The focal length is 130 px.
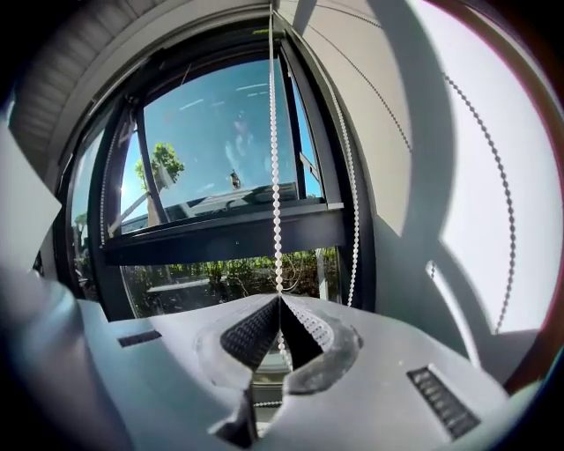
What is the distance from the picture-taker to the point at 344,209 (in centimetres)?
24.6

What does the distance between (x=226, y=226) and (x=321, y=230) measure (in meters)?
0.190

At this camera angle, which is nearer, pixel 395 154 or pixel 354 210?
pixel 395 154

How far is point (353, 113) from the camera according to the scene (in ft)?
0.620

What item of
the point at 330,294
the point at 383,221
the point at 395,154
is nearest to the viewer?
the point at 395,154

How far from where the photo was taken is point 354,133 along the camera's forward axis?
8.21 inches

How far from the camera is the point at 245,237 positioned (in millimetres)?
259

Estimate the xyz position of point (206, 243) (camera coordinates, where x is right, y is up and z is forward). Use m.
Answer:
(-0.161, -0.038, 0.261)

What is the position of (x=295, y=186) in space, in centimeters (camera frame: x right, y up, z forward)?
(6.1, 17.8, 58.6)

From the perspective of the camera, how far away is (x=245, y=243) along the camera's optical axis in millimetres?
260

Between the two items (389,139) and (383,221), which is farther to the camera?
(383,221)

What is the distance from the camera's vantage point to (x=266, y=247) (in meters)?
0.259

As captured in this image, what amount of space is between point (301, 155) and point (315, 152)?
254 mm

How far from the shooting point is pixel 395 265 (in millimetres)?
163

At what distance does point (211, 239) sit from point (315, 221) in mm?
219

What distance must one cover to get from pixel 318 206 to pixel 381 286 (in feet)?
0.623

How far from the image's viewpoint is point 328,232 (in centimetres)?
25.6

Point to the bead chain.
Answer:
(274, 176)
